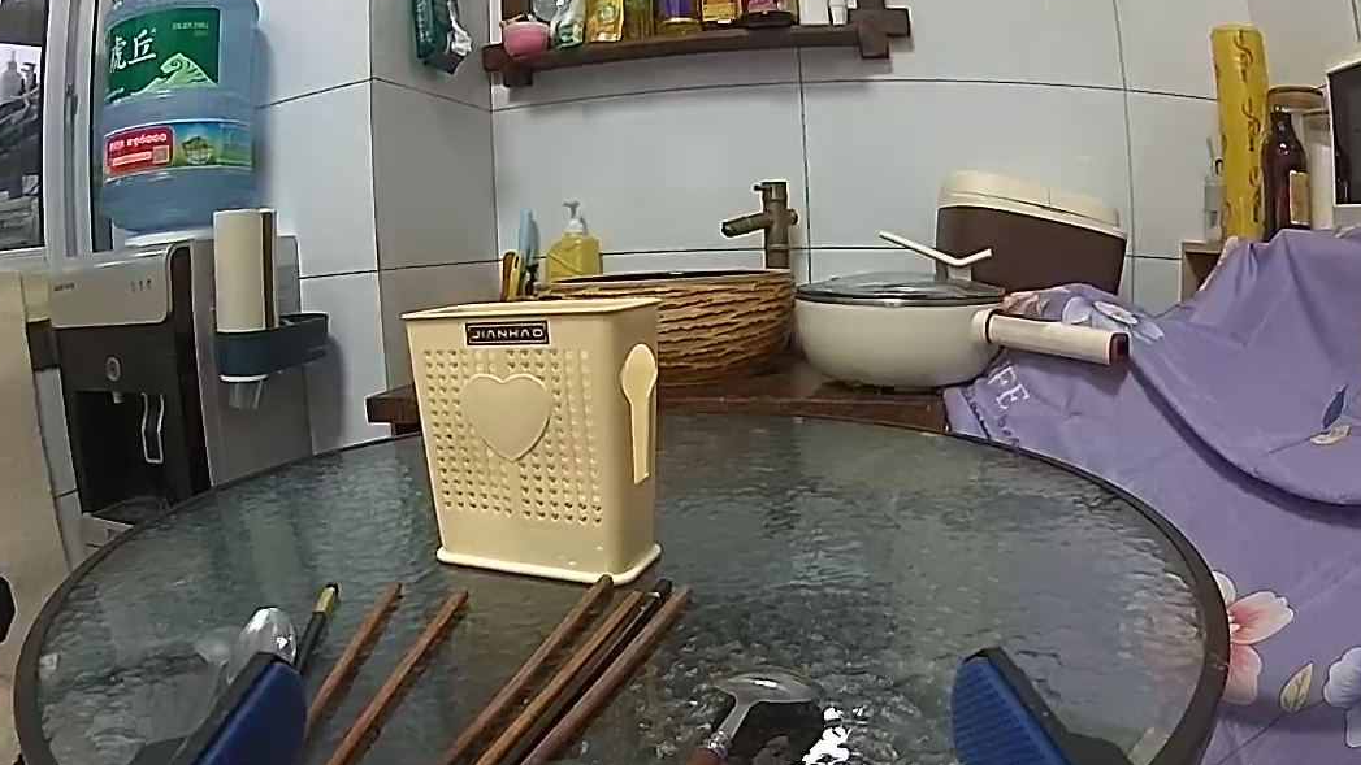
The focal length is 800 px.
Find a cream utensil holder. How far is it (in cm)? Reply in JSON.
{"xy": [533, 396], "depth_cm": 43.7}
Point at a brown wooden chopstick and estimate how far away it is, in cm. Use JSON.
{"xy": [497, 707], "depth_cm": 31.5}
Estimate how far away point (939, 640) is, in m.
0.360
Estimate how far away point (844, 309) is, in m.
0.944
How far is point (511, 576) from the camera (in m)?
0.473
